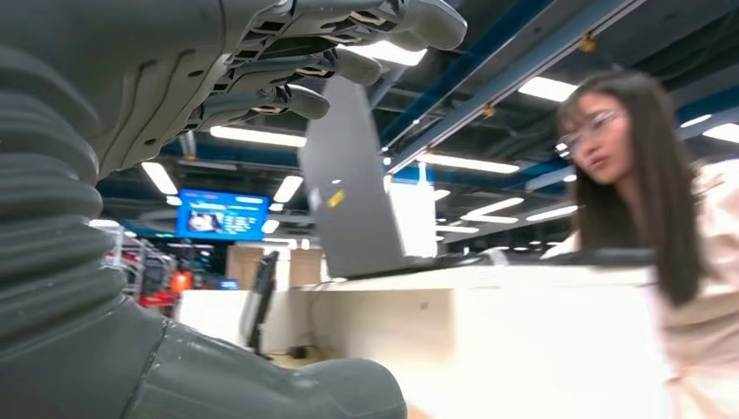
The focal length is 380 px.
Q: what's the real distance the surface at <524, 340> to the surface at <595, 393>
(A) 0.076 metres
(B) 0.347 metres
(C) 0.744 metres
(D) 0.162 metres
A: (A)
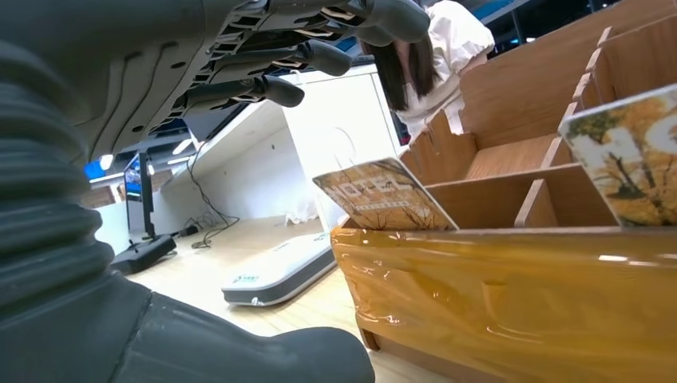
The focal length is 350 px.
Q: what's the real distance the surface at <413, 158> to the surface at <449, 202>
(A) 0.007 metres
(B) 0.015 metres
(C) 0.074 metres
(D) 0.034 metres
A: (C)
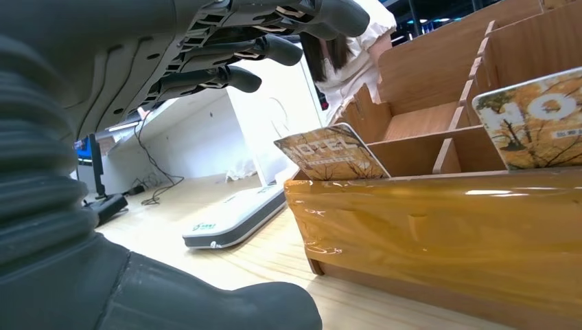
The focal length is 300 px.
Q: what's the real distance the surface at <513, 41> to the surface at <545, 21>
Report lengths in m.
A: 0.017 metres
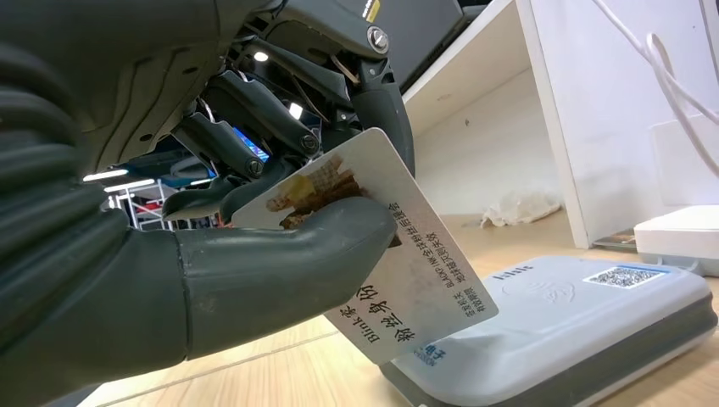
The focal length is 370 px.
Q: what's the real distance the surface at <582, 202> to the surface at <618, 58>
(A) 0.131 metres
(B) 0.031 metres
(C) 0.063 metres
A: (A)
